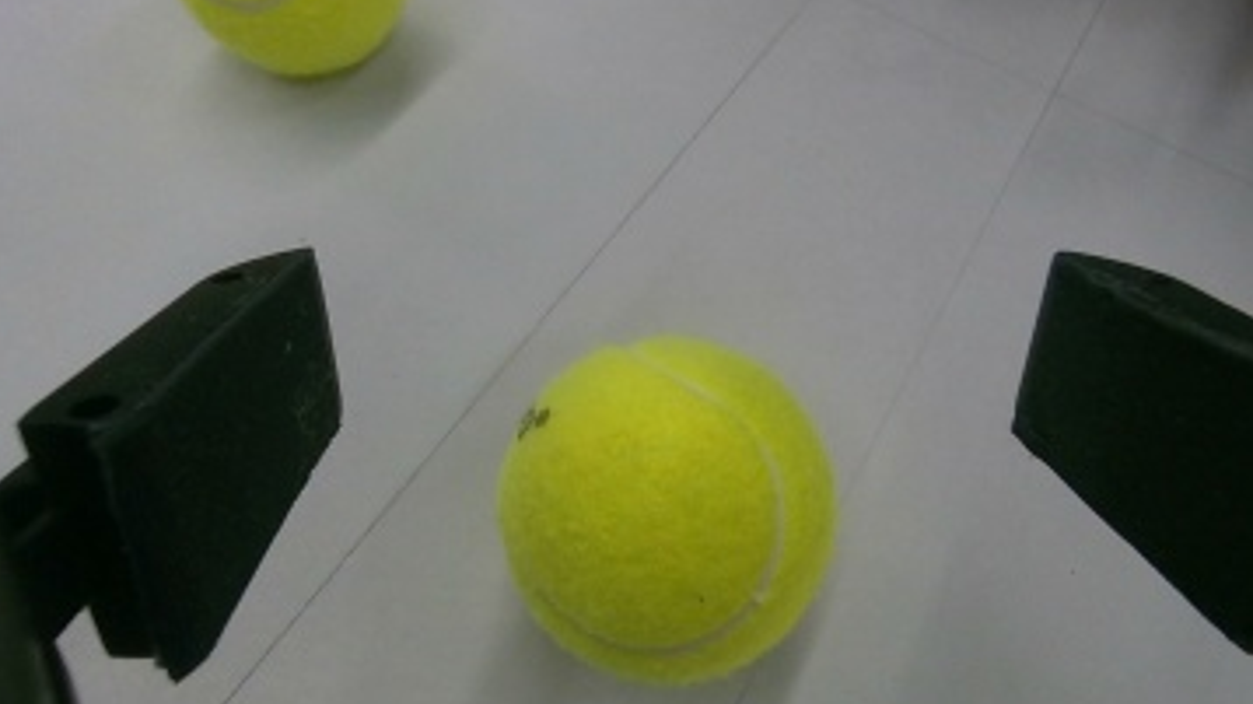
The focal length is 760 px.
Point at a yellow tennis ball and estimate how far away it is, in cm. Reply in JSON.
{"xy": [663, 495], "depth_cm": 12.3}
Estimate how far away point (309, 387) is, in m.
0.09
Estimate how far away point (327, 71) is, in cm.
23.2
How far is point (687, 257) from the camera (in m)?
0.22
